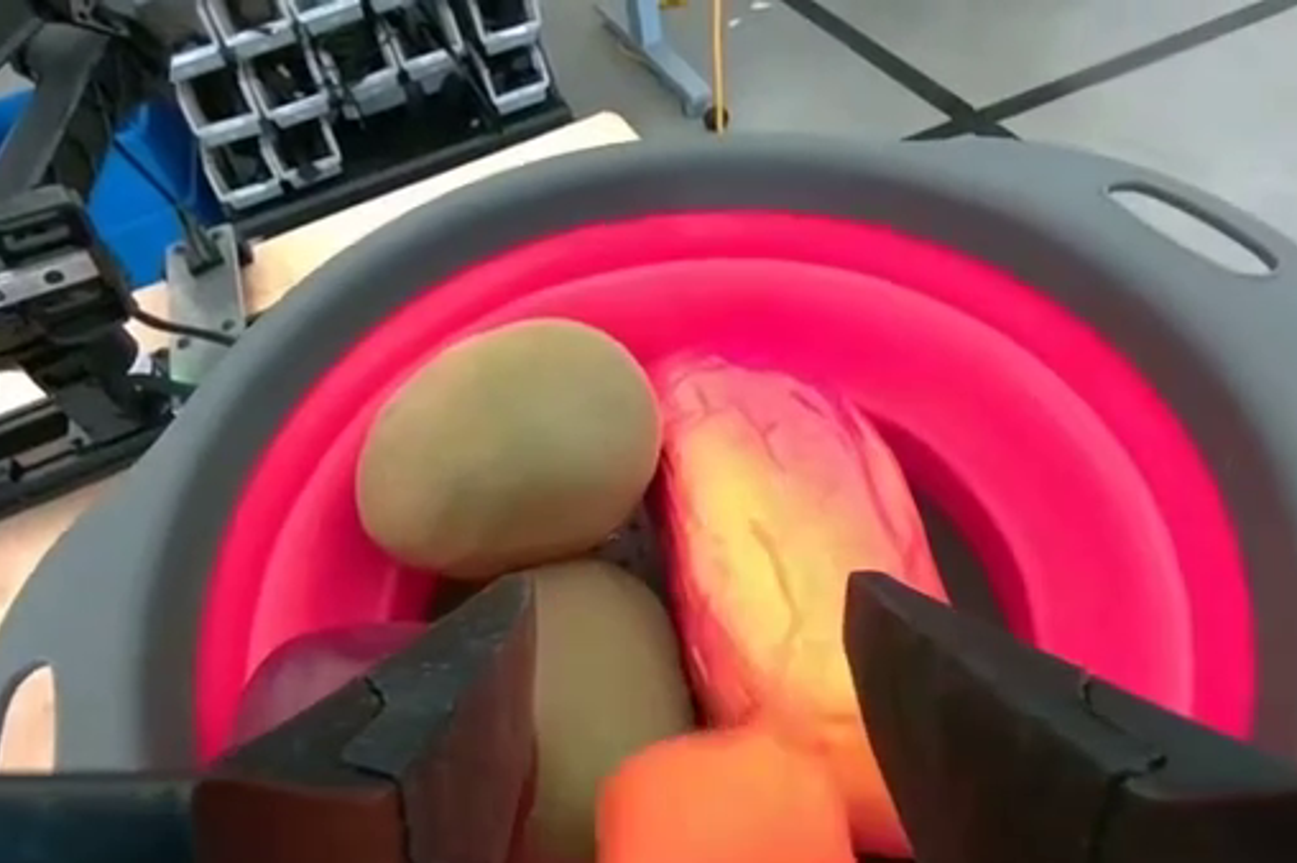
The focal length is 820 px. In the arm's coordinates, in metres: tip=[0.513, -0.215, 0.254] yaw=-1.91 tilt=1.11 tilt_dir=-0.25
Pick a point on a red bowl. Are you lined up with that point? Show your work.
Red bowl: at (1117, 486)
Where the gripper would land if lowered straight down: (715, 727)
Offset right in the picture: about 0.078 m
Offset up in the picture: about 0.038 m
Picture right, in the arm's axes = (cos(yaw), sin(yaw)) = (cos(-1.91), sin(-1.91)) = (-0.333, -0.943)
Picture up, in the arm's axes = (-sin(yaw), cos(yaw)) = (0.943, -0.333)
Move = offset right * picture right + offset up * picture up = 0.078 * (-0.333, -0.943) + 0.038 * (0.943, -0.333) = (0.010, -0.086) m
New position = tip + move = (0.513, -0.215) + (0.010, -0.086) = (0.523, -0.301) m
Length of the move = sqrt(0.010^2 + (-0.086)^2) = 0.087 m
Lined up (within 0.02 m)? 0.087 >= 0.02, so no
